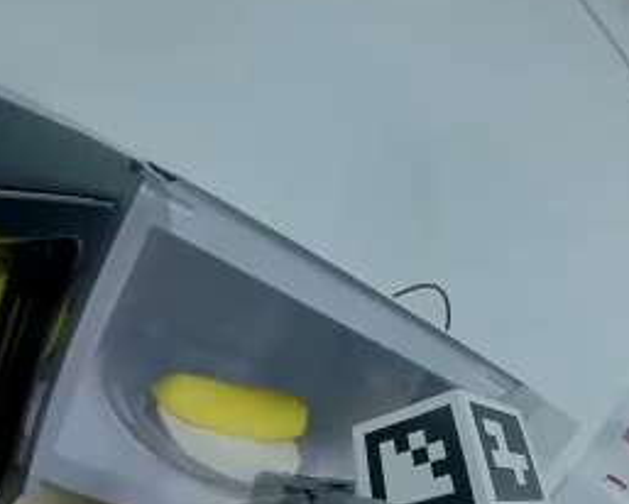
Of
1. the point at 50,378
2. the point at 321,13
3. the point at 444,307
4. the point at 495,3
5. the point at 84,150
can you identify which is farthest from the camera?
the point at 495,3

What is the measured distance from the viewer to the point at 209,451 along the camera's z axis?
0.27 metres

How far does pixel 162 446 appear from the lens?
0.822 feet

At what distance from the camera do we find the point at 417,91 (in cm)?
76.6

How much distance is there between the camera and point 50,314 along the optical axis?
0.14m

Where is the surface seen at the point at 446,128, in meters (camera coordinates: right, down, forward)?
(0.290, -0.278, 0.797)

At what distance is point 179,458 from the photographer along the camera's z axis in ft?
0.82

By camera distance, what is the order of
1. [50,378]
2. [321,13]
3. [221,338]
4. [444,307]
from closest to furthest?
[50,378] → [221,338] → [444,307] → [321,13]

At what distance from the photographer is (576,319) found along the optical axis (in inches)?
40.11

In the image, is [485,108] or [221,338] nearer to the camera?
[221,338]

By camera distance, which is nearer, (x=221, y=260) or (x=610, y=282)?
(x=221, y=260)

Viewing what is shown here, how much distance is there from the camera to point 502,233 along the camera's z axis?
2.887ft

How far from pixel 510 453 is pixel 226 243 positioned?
0.610 feet

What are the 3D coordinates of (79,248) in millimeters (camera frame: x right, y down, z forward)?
(-97, -4, 137)

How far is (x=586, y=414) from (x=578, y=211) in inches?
31.21

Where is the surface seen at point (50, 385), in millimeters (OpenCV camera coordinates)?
(-145, 69, 165)

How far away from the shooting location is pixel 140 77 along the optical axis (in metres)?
0.61

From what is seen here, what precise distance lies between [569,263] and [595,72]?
1.897ft

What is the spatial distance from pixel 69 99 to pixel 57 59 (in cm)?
8.0

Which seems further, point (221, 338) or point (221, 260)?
point (221, 338)

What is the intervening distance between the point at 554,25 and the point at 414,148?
60.3 cm

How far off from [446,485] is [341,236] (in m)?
0.63

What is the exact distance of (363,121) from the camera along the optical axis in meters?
0.74
